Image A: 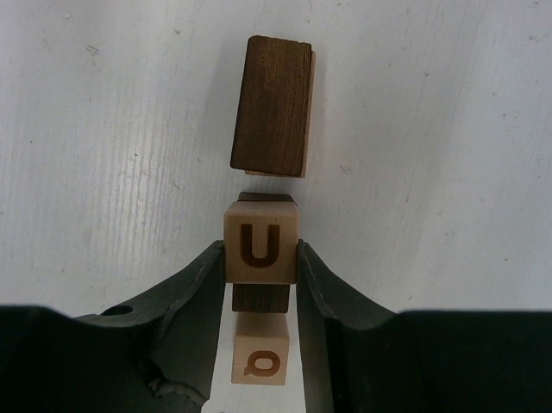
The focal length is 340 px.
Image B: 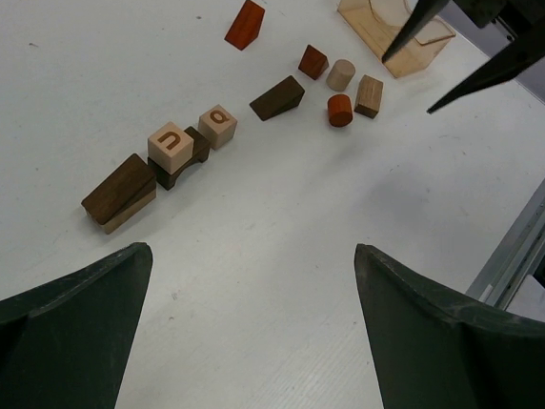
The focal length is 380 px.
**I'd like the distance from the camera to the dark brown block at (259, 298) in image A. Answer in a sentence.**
The picture puts the dark brown block at (259, 298) in image A at a depth of 0.176 metres.

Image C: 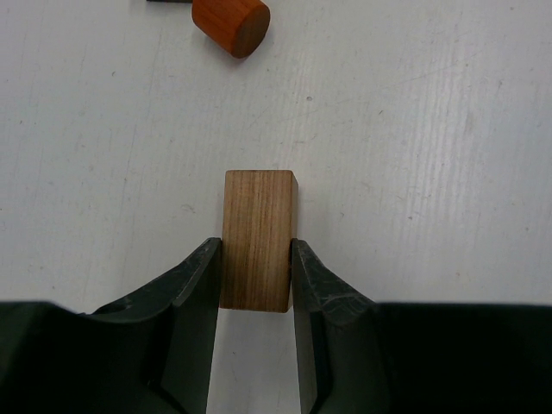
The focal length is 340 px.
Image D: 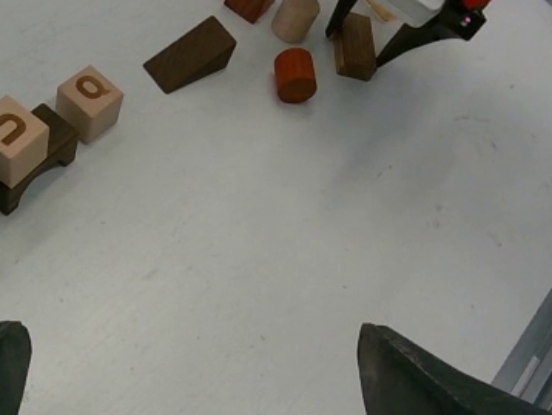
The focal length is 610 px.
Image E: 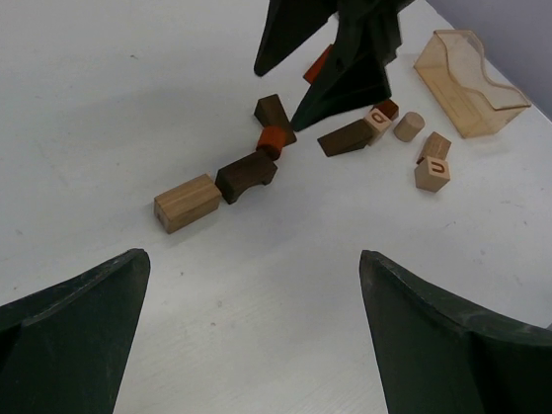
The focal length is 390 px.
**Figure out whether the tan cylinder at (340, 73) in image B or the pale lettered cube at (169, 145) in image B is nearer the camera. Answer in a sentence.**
Comparing the pale lettered cube at (169, 145) in image B and the tan cylinder at (340, 73) in image B, the smaller distance from the camera belongs to the pale lettered cube.

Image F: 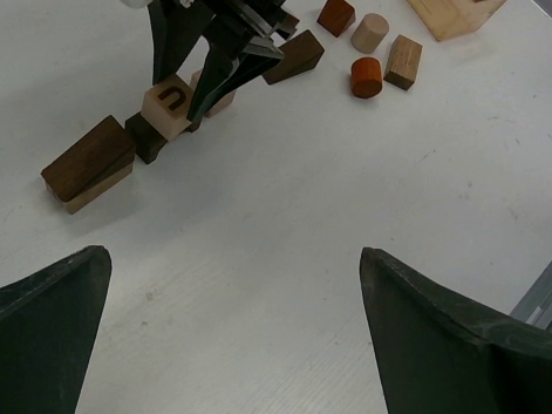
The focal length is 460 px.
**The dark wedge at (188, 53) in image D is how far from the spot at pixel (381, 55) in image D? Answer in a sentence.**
The Euclidean distance from the spot at pixel (381, 55) in image D to the dark wedge at (188, 53) in image D measures 0.164 metres.

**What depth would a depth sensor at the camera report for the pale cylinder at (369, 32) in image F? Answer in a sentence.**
The range from the camera to the pale cylinder at (369, 32) in image F is 0.481 metres.

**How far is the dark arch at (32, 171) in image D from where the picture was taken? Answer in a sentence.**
The picture puts the dark arch at (32, 171) in image D at a depth of 0.333 metres.

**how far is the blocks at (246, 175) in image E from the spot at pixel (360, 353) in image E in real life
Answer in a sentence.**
In the real scene, the spot at pixel (360, 353) in image E and the blocks at (246, 175) in image E are separated by 0.210 metres, point to point.

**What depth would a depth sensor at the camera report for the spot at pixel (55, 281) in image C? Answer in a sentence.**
In camera coordinates, the spot at pixel (55, 281) in image C has a depth of 0.200 metres.

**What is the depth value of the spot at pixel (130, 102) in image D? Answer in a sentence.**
The distance between the lens and the spot at pixel (130, 102) in image D is 0.421 metres.

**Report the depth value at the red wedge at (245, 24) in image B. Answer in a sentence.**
The distance between the camera and the red wedge at (245, 24) in image B comes out to 0.491 metres.

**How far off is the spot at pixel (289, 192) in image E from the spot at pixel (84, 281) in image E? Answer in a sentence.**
The distance of the spot at pixel (84, 281) in image E from the spot at pixel (289, 192) in image E is about 0.348 metres.

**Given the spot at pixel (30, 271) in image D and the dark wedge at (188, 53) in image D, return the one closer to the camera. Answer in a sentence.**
Of the dark wedge at (188, 53) in image D and the spot at pixel (30, 271) in image D, the one nearer the lens is the spot at pixel (30, 271) in image D.

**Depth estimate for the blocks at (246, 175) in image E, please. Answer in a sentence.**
The estimated depth of the blocks at (246, 175) in image E from the camera is 0.403 metres.

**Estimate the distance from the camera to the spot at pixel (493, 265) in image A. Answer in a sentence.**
The spot at pixel (493, 265) in image A sits 0.213 metres from the camera.

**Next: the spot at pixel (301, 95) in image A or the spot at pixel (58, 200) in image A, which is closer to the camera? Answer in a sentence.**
Of the spot at pixel (58, 200) in image A and the spot at pixel (301, 95) in image A, the one nearer the lens is the spot at pixel (301, 95) in image A.

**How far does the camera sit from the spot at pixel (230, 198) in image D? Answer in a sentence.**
The spot at pixel (230, 198) in image D appears at a camera distance of 0.414 metres.

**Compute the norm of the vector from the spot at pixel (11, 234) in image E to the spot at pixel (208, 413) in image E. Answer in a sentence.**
The distance from the spot at pixel (11, 234) in image E to the spot at pixel (208, 413) in image E is 0.233 metres.

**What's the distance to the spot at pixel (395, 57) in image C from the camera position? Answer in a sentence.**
The spot at pixel (395, 57) in image C is at a depth of 0.177 metres.

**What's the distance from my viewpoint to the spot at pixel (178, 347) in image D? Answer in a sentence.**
The camera sees the spot at pixel (178, 347) in image D at a depth of 0.347 metres.

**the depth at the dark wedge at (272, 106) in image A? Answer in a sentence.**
The range from the camera to the dark wedge at (272, 106) in image A is 0.145 metres.

